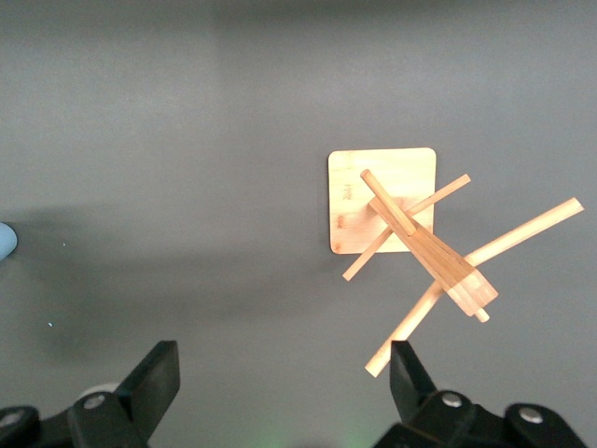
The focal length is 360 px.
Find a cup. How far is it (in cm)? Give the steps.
Location: (5, 241)
Edges: (8, 225), (8, 255)
Size in the image = 255 - 225 = 30 px
True size ≈ 4.8 cm
Distance = focal length * true size / size in the image = 360 * 4.8 / 30 = 57.6 cm
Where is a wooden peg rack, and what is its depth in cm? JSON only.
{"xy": [411, 224], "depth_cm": 34.3}
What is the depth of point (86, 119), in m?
0.545
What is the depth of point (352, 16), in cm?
50.8
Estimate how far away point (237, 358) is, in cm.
63.6
